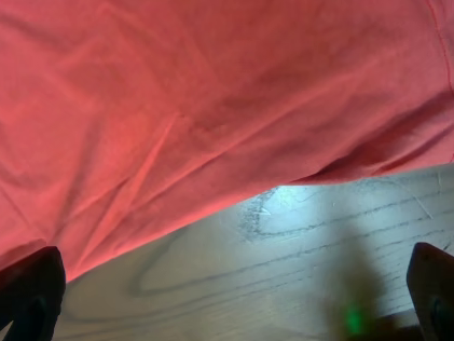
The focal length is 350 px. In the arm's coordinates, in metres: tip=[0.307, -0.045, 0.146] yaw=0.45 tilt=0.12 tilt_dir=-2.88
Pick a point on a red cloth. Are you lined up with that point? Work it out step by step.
Red cloth: pixel (129, 86)
Spot straight below the gripper: (261, 105)
Gap right in the picture ≈ -0.093 m
Gap up in the picture ≈ 0.010 m
Picture right, in the arm's axes = (cos(yaw), sin(yaw)) = (cos(0.45), sin(0.45)) = (0.900, 0.435)
Picture up, in the arm's axes = (-sin(yaw), cos(yaw)) = (-0.435, 0.900)
Move = gap right × picture right + gap up × picture up = -0.093 × (0.900, 0.435) + 0.010 × (-0.435, 0.900) = (-0.088, -0.031) m
Target = tip + move = (0.307, -0.045) + (-0.088, -0.031) = (0.219, -0.076) m
Distance to move = √((-0.088)² + (-0.031)²) = 0.093 m
Lined up (within 0.02 m)? 0.093 ≥ 0.02, so no
